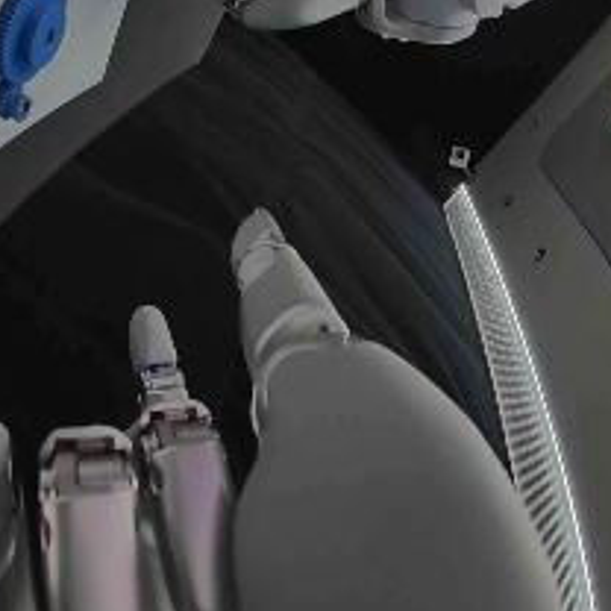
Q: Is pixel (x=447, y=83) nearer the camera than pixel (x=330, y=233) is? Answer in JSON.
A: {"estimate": false}
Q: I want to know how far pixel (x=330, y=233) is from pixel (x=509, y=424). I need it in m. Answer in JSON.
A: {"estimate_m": 1.04}
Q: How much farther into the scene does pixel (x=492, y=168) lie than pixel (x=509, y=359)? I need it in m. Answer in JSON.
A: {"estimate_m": 0.98}
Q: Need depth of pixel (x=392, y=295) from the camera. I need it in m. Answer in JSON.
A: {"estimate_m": 1.62}
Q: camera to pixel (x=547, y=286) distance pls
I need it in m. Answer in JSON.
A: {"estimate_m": 1.88}
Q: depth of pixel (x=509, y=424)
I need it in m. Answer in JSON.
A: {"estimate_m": 1.64}
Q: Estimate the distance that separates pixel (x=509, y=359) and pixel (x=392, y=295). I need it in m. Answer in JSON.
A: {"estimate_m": 0.73}
